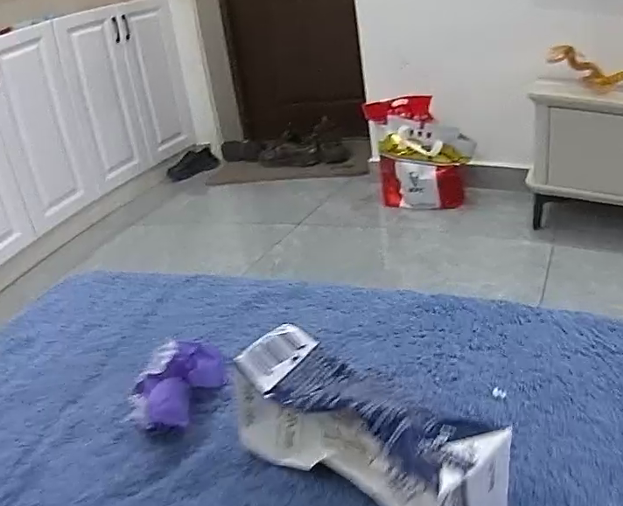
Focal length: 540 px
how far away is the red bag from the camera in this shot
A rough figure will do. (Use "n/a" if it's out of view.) 1.6 m
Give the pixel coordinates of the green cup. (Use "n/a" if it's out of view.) n/a
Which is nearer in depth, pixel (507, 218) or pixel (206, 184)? pixel (507, 218)
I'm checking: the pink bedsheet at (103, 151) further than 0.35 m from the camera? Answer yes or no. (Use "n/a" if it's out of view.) n/a
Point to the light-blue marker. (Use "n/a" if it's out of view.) n/a
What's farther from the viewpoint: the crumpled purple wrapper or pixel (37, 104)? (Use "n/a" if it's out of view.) pixel (37, 104)
